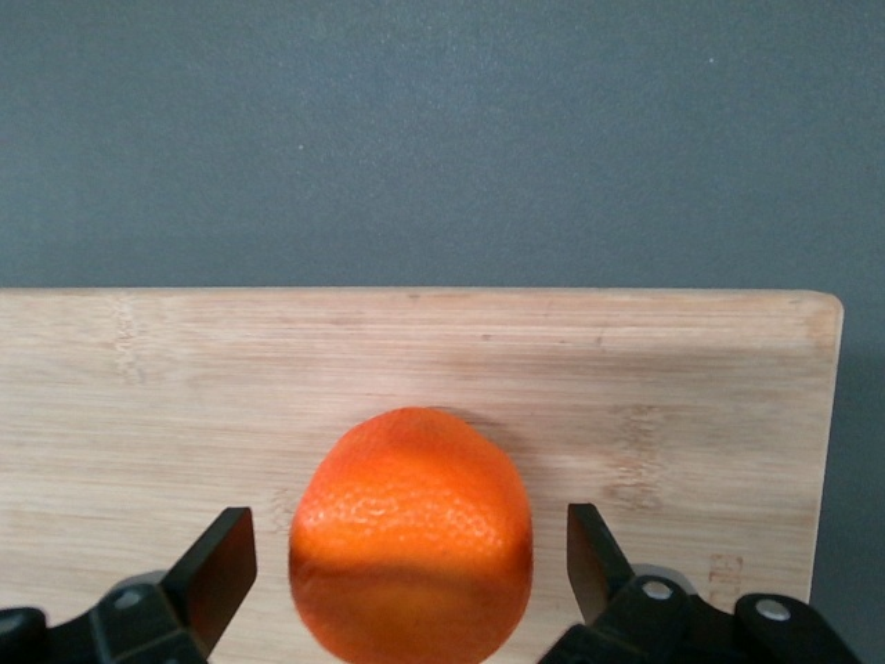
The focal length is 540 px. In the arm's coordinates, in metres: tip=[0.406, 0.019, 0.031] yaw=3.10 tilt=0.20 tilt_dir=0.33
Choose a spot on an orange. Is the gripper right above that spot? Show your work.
Orange: pixel (410, 538)
Going straight down, the gripper lands at: (413, 540)
Gap right in the image ≈ 0.008 m
Gap up in the image ≈ 0.020 m
Image right, in the arm's axes = (cos(yaw), sin(yaw)) = (cos(3.10), sin(3.10)) = (-0.999, 0.042)
Image up, in the arm's axes = (-sin(yaw), cos(yaw)) = (-0.042, -0.999)
Move = gap right × image right + gap up × image up = 0.008 × (-0.999, 0.042) + 0.020 × (-0.042, -0.999) = (-0.009, -0.020) m
Goal = tip + move = (0.406, 0.019) + (-0.009, -0.020) = (0.397, -0.001) m
Distance to move = √((-0.009)² + (-0.020)²) = 0.022 m
Lined up (within 0.02 m)? 0.022 ≥ 0.02, so no
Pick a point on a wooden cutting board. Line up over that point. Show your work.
Wooden cutting board: pixel (158, 408)
Going straight down, the gripper lands at: (413, 540)
Gap right in the image ≈ -0.102 m
Gap up in the image ≈ 0.032 m
Image right, in the arm's axes = (cos(yaw), sin(yaw)) = (cos(3.10), sin(3.10)) = (-0.999, 0.042)
Image up, in the arm's axes = (-sin(yaw), cos(yaw)) = (-0.042, -0.999)
Move = gap right × image right + gap up × image up = -0.102 × (-0.999, 0.042) + 0.032 × (-0.042, -0.999) = (0.101, -0.036) m
Goal = tip + move = (0.406, 0.019) + (0.101, -0.036) = (0.507, -0.017) m
Distance to move = √(0.101² + (-0.036)²) = 0.107 m
Already lined up (within 0.02 m)? 0.107 ≥ 0.02, so no
